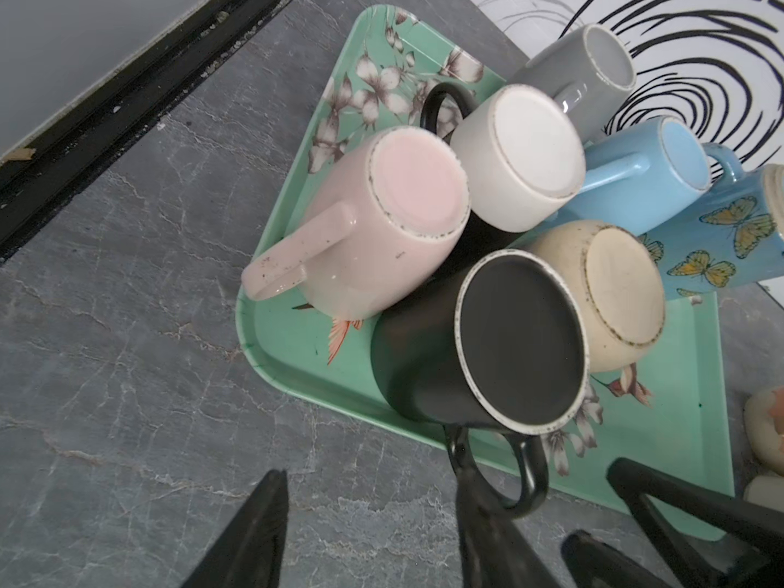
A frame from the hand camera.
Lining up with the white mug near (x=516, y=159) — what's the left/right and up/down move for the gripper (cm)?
right 7.7 centimeters and up 5.3 centimeters

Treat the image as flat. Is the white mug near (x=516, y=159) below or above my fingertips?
above

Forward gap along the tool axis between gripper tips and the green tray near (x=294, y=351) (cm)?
11.9 centimeters

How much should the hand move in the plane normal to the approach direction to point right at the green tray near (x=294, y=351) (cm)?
left 4.5 centimeters and down 5.1 centimeters

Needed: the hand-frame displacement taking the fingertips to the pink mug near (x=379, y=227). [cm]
right 0.5 centimeters, up 3.6 centimeters and forward 8.3 centimeters

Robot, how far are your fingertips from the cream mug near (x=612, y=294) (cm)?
17.7 centimeters

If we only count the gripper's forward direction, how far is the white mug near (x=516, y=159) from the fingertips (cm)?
13.2 centimeters

